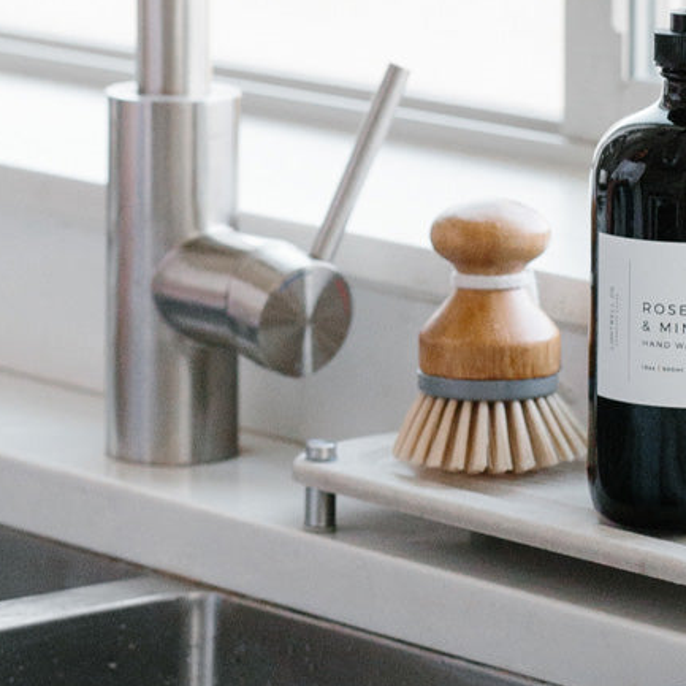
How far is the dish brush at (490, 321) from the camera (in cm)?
196.9
